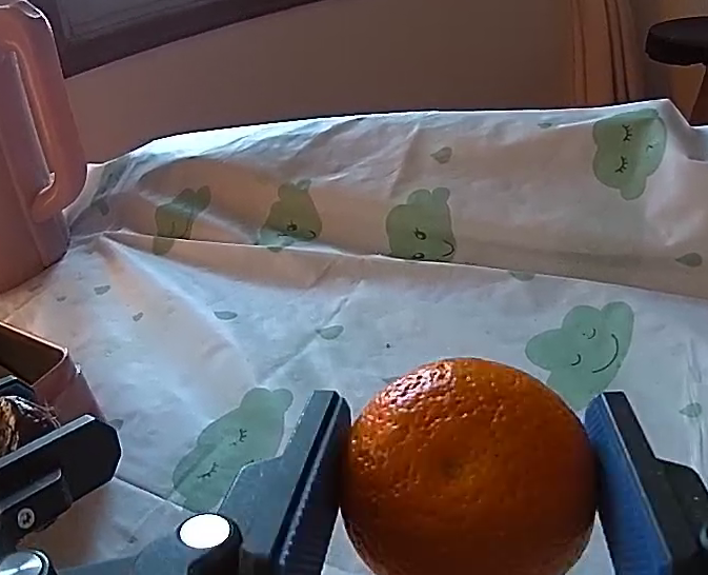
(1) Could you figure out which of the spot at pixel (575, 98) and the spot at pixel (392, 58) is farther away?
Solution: spot at pixel (575, 98)
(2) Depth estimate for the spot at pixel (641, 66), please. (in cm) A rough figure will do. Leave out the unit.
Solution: 211
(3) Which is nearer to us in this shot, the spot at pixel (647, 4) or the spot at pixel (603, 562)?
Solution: spot at pixel (603, 562)
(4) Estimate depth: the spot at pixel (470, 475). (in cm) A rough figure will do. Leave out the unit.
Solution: 10
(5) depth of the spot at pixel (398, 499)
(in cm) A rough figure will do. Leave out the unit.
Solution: 10
